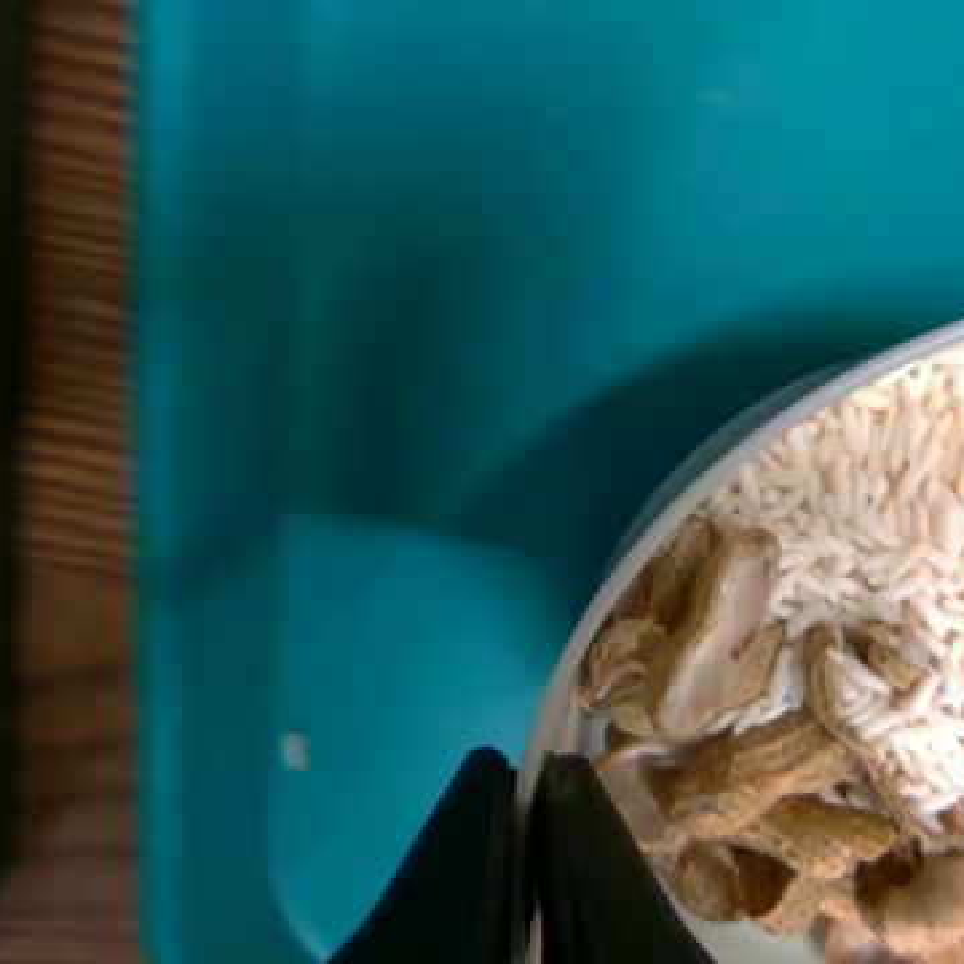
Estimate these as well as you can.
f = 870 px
1. What tool-frame translation puts the tip on the teal tray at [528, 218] in m?
right 0.001 m / up 0.054 m / forward 0.045 m
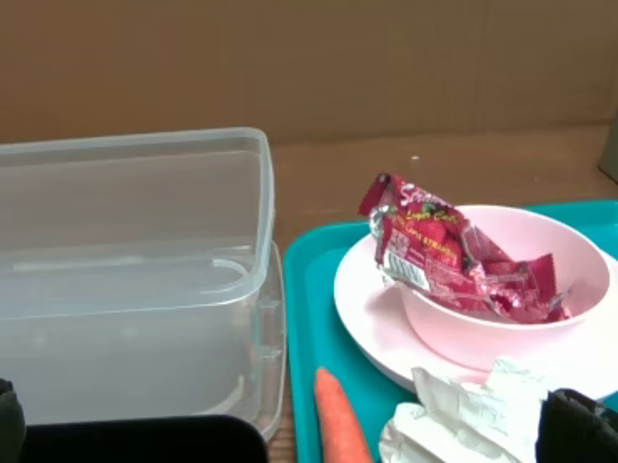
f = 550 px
2. What tool-frame translation puts the tip on the white napkin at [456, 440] in m?
right 0.077 m / down 0.120 m / forward 0.100 m
